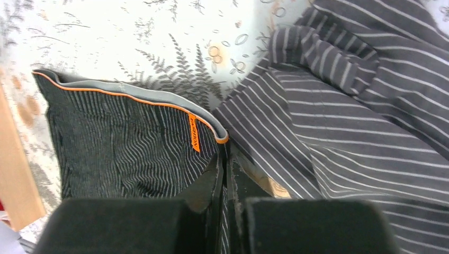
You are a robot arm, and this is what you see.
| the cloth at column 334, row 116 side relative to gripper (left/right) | right |
